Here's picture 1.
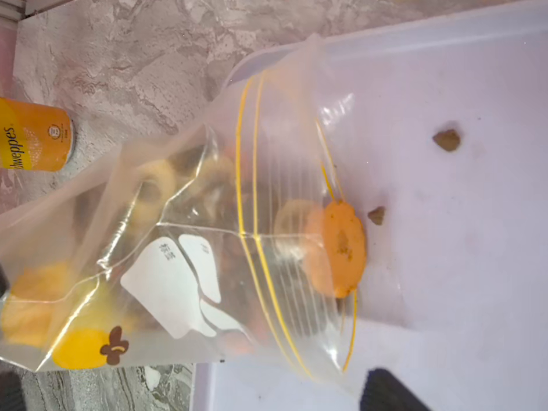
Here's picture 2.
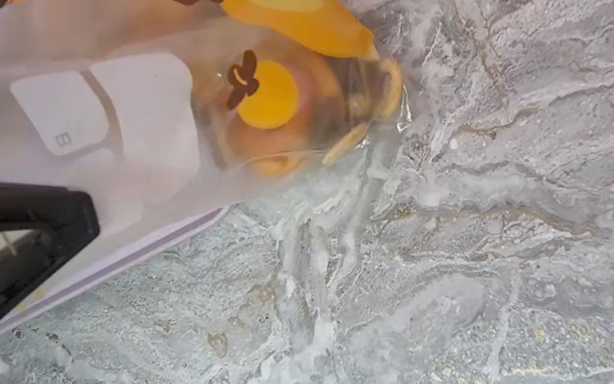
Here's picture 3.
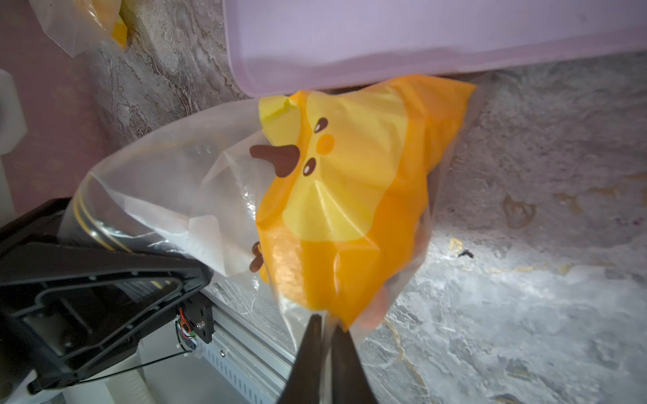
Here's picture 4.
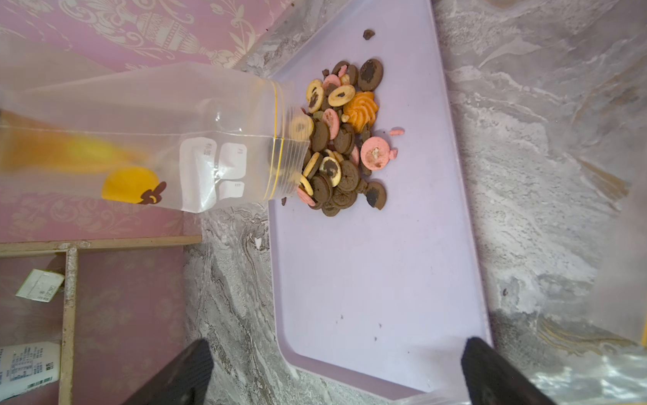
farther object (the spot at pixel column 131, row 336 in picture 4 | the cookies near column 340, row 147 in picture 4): The spot at pixel column 131, row 336 in picture 4
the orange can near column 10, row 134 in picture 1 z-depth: 12 inches
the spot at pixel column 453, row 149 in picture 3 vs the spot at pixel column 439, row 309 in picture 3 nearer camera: The spot at pixel column 453, row 149 in picture 3
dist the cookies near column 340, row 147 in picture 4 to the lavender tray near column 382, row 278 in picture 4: 5 inches
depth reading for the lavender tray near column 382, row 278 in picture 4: 10 inches
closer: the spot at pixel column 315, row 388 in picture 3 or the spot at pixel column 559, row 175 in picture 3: The spot at pixel column 315, row 388 in picture 3
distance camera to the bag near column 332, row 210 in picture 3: 3 inches
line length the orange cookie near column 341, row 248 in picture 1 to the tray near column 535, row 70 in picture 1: 4 inches
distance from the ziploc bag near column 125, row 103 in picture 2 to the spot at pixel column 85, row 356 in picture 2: 10 inches
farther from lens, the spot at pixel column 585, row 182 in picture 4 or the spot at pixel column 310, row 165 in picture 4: The spot at pixel column 310, row 165 in picture 4
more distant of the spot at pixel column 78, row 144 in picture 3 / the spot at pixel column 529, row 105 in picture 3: The spot at pixel column 78, row 144 in picture 3
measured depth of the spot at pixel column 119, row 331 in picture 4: 25 inches
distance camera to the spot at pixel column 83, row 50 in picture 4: 20 inches
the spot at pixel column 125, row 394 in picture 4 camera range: 25 inches
